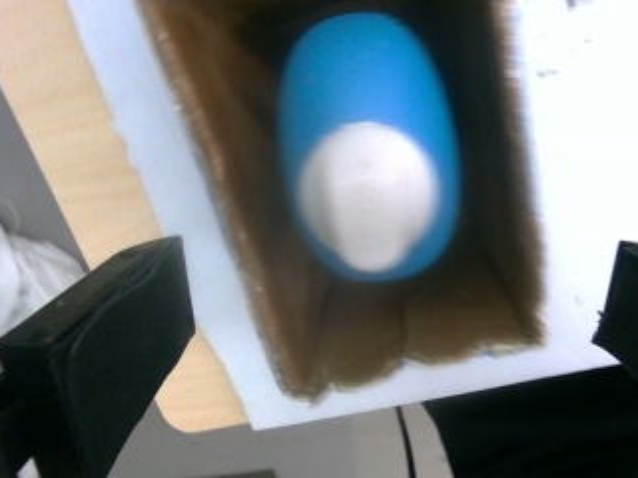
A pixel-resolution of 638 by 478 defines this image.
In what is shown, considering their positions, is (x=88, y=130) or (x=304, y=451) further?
(x=304, y=451)

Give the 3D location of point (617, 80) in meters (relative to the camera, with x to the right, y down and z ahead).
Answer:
(0.183, -0.098, 0.251)

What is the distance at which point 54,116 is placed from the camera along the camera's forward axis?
328 mm

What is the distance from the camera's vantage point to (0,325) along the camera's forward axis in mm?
1125

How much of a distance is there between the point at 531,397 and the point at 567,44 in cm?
42.3

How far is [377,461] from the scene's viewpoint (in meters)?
1.161

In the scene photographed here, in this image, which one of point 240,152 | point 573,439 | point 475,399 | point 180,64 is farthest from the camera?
point 475,399

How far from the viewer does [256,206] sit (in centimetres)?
16.2

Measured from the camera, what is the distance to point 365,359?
0.526 ft

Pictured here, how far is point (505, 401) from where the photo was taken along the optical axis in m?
0.522

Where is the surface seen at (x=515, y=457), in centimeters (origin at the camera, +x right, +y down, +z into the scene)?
(23.4, 26.1, 49.6)

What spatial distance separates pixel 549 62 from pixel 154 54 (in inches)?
9.92

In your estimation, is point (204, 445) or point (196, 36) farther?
point (204, 445)

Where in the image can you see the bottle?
[369,150]

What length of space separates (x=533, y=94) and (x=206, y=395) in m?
0.340

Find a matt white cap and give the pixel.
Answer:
(365, 196)

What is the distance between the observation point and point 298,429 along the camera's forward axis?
118.0 centimetres

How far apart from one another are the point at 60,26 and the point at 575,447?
0.614 m

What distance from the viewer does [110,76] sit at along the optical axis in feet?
0.992
